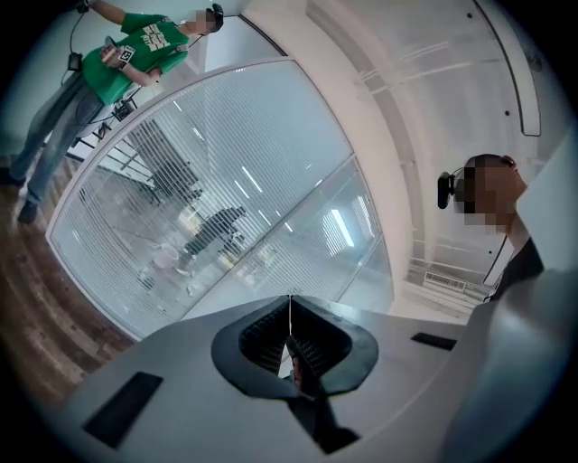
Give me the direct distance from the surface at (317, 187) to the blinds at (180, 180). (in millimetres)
approximately 863 millimetres
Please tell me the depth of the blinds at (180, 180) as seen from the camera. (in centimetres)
approximately 57.1 centimetres
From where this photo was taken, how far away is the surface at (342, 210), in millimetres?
approximately 1131 millimetres
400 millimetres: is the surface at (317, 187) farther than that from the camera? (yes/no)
yes
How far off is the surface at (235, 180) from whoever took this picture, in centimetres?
approximately 71.2 centimetres
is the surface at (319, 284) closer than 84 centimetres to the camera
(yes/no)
no
